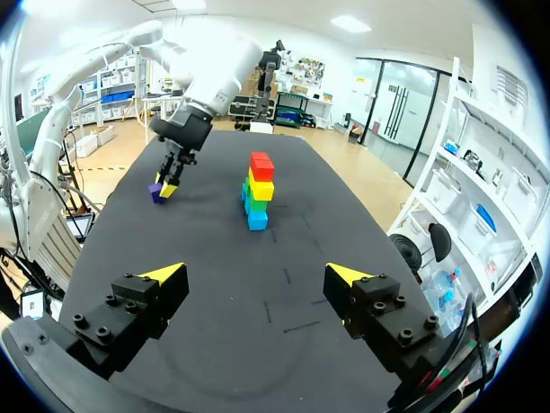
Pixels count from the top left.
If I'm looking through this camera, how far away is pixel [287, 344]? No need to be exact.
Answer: Roughly 8 in
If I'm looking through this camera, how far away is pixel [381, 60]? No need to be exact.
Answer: Roughly 115 in
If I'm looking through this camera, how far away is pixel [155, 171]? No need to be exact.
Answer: Roughly 18 in
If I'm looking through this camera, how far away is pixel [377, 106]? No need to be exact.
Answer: Roughly 139 in
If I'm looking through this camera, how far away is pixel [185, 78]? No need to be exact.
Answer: Roughly 12 in
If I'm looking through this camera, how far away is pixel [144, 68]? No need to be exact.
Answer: Roughly 101 in
